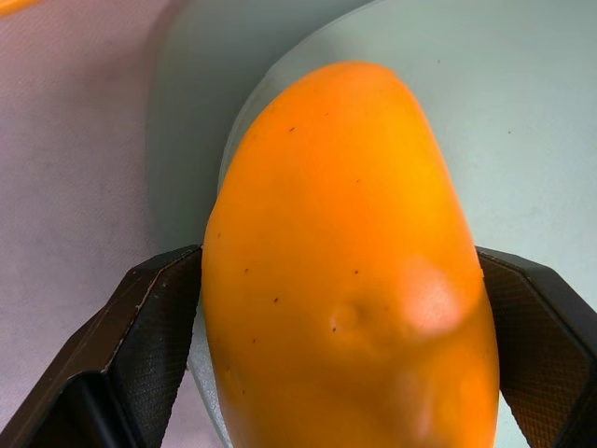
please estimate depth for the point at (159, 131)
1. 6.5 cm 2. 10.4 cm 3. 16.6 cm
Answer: 2
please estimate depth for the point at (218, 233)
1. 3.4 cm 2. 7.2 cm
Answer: 2
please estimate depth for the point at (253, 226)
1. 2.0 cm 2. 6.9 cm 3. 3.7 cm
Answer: 2
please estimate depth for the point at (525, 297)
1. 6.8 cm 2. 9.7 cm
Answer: 1
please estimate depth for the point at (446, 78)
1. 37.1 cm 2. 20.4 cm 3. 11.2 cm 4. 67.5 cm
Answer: 3
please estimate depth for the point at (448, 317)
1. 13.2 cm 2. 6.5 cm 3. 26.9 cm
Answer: 2
